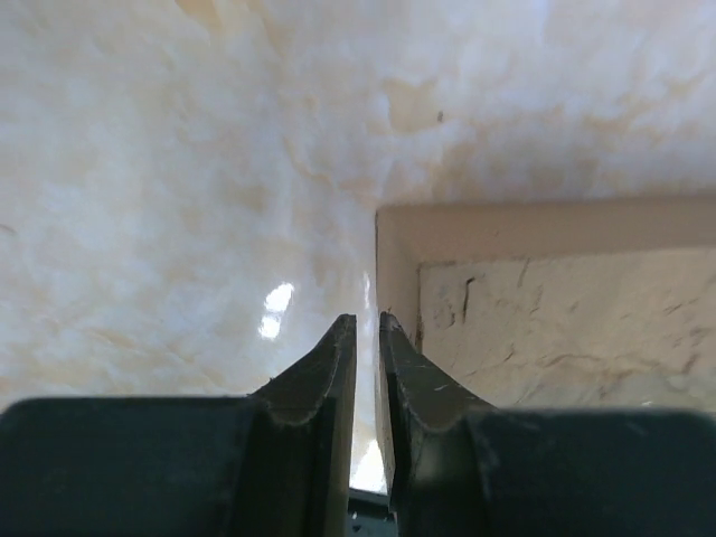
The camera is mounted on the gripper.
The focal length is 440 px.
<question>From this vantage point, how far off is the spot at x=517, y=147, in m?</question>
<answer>about 0.238 metres</answer>
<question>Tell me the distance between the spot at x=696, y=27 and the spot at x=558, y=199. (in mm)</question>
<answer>about 110 millimetres</answer>
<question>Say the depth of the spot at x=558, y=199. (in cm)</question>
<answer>about 25.0 centimetres</answer>
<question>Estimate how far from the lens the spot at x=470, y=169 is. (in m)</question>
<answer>about 0.239 metres</answer>
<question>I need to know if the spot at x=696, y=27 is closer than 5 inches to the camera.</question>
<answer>no</answer>
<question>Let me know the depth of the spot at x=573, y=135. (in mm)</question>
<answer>about 239 millimetres</answer>
